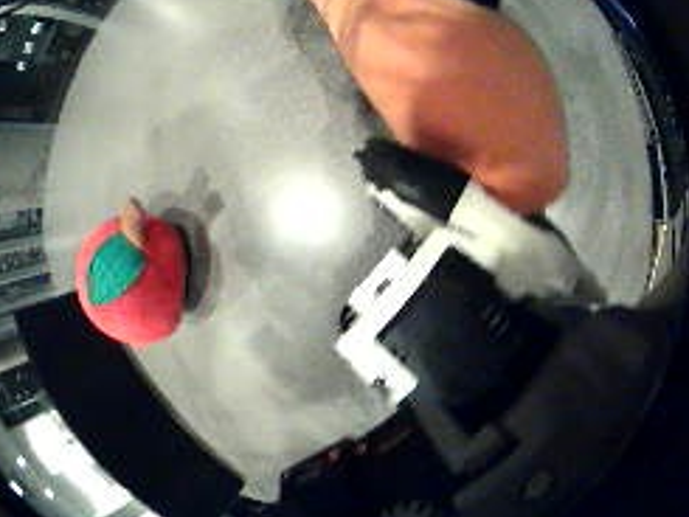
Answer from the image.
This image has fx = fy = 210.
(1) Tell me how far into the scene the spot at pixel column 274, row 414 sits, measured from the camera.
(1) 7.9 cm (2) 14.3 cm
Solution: 2
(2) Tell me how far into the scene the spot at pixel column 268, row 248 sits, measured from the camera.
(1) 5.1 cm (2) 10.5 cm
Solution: 2
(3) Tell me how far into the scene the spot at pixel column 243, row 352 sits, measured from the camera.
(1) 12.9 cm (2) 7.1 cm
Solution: 1
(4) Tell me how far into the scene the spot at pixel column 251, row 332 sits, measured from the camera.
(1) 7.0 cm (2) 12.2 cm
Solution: 2
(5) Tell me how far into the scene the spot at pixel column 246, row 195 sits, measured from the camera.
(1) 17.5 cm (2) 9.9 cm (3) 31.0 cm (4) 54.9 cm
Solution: 2
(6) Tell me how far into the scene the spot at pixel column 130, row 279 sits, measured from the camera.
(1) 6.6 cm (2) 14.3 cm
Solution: 1
